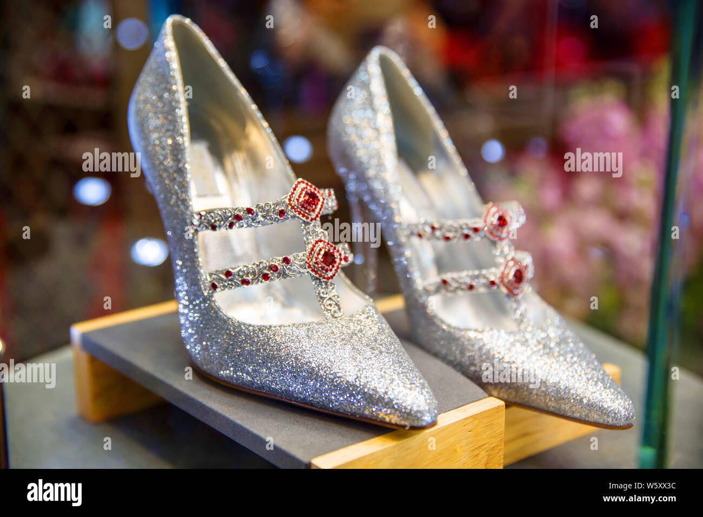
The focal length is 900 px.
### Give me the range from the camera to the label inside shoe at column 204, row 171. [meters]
0.512 meters

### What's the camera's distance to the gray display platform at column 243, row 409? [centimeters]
40.3 centimeters

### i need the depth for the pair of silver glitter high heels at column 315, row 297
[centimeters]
49.1 centimeters

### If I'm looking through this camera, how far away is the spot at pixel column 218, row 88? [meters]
0.501 meters

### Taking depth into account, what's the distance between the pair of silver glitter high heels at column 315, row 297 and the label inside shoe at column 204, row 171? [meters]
0.098 meters

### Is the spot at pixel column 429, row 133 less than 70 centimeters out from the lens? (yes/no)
Yes

